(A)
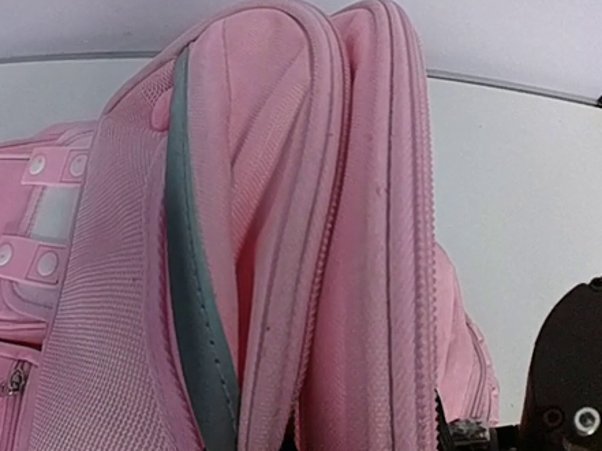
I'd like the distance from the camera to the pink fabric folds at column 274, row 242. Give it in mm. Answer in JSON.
{"answer_mm": 93}
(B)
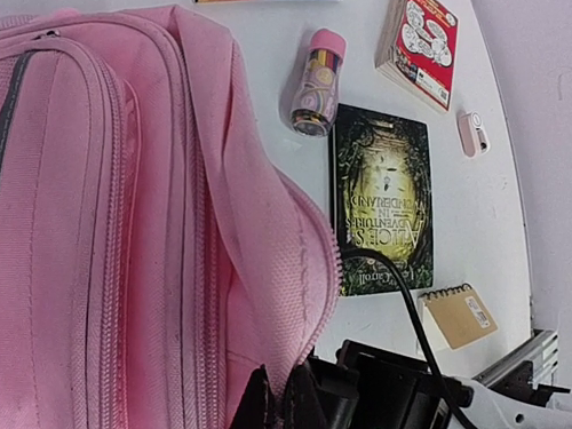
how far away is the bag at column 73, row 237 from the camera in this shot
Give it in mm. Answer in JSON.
{"answer_mm": 142}
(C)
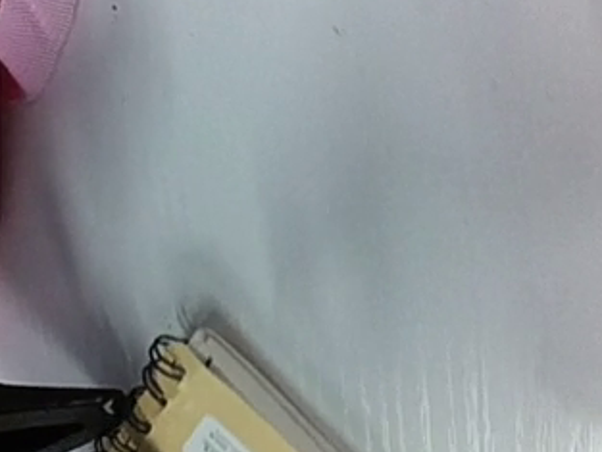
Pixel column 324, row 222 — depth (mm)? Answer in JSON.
{"answer_mm": 143}
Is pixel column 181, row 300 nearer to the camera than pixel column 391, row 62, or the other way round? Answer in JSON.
{"answer": "pixel column 391, row 62"}
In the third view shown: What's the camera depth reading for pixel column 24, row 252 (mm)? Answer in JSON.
{"answer_mm": 204}
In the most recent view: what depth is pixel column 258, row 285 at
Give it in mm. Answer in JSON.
{"answer_mm": 155}
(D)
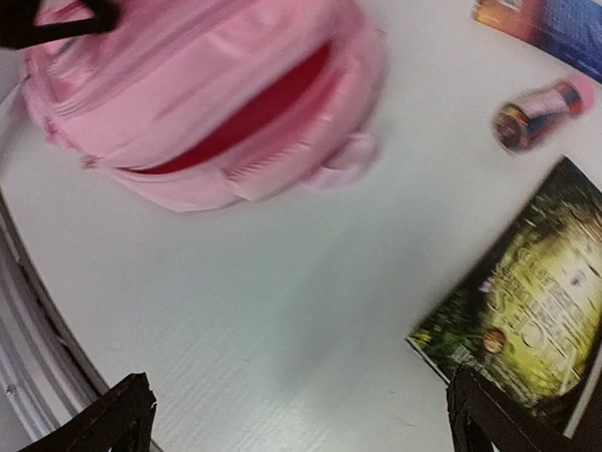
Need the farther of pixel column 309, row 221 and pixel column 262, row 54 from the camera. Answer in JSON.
{"answer": "pixel column 309, row 221"}
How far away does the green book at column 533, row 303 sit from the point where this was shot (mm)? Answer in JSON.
{"answer_mm": 209}
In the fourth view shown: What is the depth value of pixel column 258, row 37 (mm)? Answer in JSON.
{"answer_mm": 189}
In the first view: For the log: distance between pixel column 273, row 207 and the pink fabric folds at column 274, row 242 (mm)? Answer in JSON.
{"answer_mm": 12}
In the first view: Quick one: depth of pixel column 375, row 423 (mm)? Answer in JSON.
{"answer_mm": 77}
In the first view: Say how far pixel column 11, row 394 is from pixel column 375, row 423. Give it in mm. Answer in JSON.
{"answer_mm": 253}
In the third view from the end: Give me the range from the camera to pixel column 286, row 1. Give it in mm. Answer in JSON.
{"answer_mm": 432}
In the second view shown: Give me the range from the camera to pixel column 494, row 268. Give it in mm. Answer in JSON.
{"answer_mm": 561}
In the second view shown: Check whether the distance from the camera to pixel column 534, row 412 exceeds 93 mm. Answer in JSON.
{"answer": true}
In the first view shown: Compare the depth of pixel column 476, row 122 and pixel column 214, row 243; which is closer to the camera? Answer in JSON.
{"answer": "pixel column 214, row 243"}
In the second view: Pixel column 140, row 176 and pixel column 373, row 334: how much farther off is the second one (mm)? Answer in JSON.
{"answer_mm": 297}
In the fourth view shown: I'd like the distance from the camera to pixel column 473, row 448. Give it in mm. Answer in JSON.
{"answer_mm": 77}
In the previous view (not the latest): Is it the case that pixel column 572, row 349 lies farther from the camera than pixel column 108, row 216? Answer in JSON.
{"answer": false}
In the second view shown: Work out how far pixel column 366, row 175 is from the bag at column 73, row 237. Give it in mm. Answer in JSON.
{"answer_mm": 351}
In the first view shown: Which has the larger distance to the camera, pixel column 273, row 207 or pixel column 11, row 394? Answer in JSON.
{"answer": "pixel column 11, row 394"}
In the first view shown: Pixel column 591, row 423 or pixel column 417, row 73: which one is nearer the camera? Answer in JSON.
{"answer": "pixel column 591, row 423"}
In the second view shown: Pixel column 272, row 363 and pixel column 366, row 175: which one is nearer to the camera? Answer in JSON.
{"answer": "pixel column 272, row 363"}
